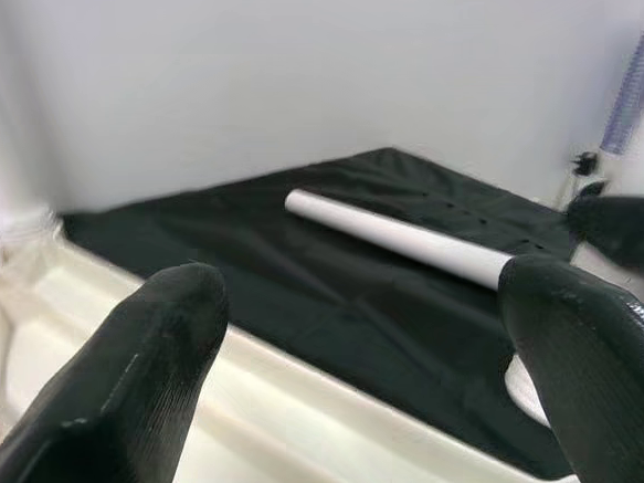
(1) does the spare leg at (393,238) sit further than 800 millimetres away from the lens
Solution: No
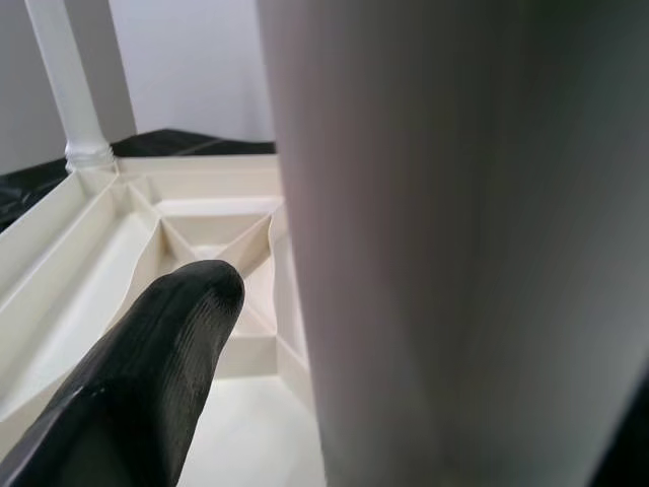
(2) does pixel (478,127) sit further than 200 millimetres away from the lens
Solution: No
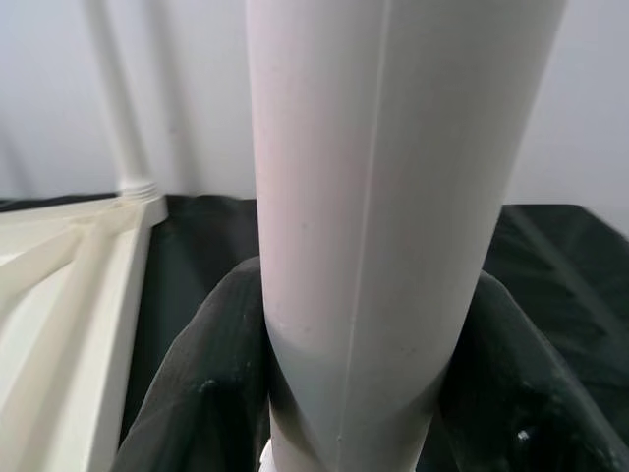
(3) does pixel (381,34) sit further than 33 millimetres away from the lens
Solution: Yes
